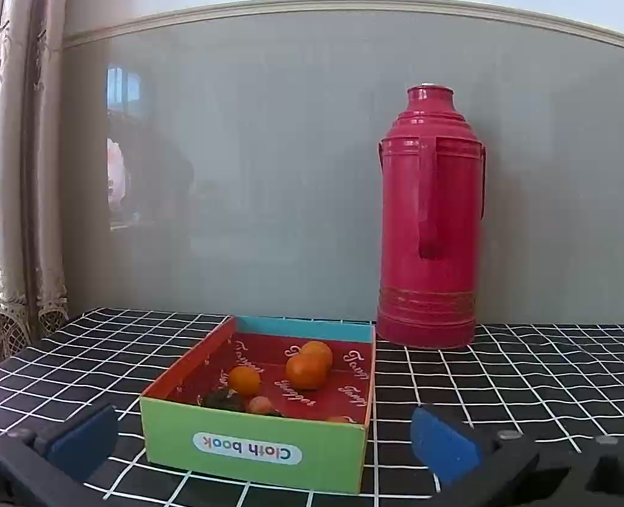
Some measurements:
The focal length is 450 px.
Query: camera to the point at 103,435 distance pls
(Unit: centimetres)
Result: 11.1 centimetres
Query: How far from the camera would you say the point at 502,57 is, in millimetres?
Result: 692 millimetres
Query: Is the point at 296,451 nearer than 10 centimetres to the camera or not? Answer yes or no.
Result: No
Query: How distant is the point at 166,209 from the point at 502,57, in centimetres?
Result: 65.5 centimetres
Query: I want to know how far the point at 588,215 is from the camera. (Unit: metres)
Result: 0.700 metres
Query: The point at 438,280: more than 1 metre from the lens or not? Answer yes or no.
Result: No
